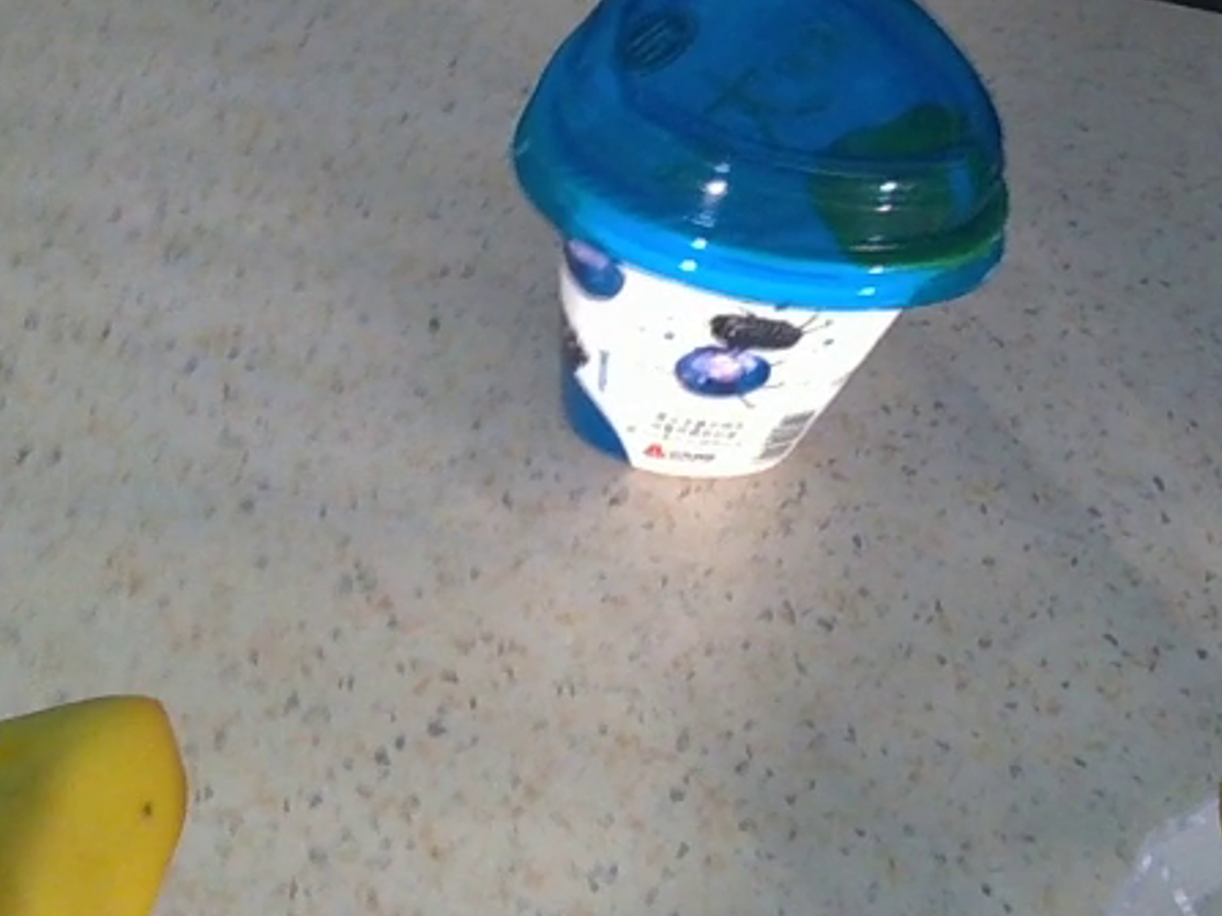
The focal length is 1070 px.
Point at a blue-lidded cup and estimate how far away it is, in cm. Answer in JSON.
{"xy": [753, 209], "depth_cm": 19.2}
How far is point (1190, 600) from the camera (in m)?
0.28
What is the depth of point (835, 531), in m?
0.28
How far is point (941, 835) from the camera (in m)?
0.23
